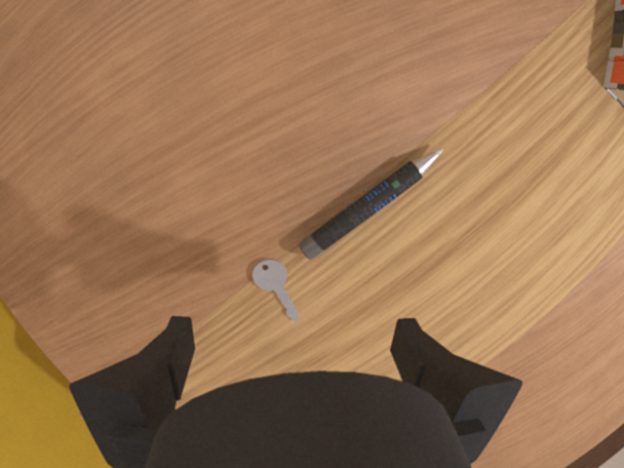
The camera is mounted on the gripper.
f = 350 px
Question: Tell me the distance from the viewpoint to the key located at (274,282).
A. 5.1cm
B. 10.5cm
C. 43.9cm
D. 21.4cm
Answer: D. 21.4cm

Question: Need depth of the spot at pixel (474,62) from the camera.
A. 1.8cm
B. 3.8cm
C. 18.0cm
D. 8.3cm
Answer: C. 18.0cm

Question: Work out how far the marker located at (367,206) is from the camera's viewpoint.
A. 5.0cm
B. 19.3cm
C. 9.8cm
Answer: B. 19.3cm

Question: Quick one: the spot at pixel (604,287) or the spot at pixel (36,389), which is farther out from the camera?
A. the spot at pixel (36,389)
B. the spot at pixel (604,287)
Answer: A. the spot at pixel (36,389)

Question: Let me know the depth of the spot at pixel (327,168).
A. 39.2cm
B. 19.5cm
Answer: B. 19.5cm

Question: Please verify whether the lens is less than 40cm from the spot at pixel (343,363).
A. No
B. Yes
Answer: B. Yes

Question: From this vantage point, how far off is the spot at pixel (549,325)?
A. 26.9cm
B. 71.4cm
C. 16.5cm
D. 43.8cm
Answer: A. 26.9cm

